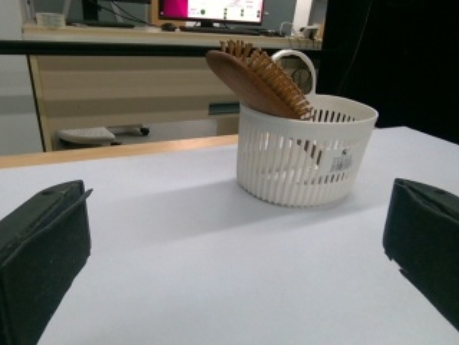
Need the farther of the monitor located at (245, 16) and the small white slotted basket located at (300, 155) from the camera. Tell me briefly.
Answer: That's the monitor.
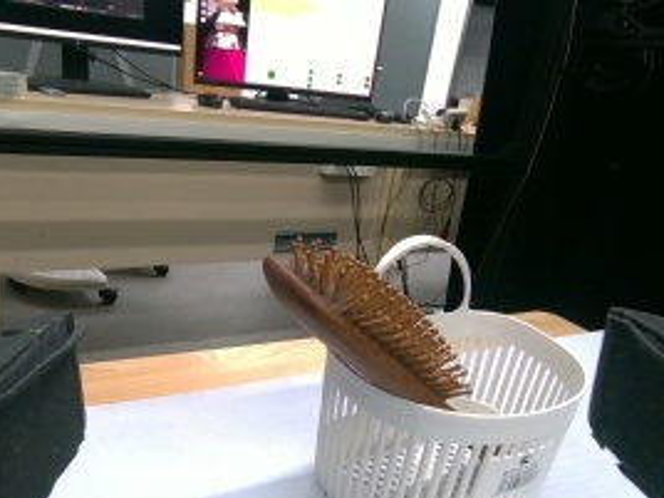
Need the farther of the brown wooden hairbrush located at (340, 301) and the monitor located at (278, 48) from the camera. Tell me briefly.
Answer: That's the monitor.
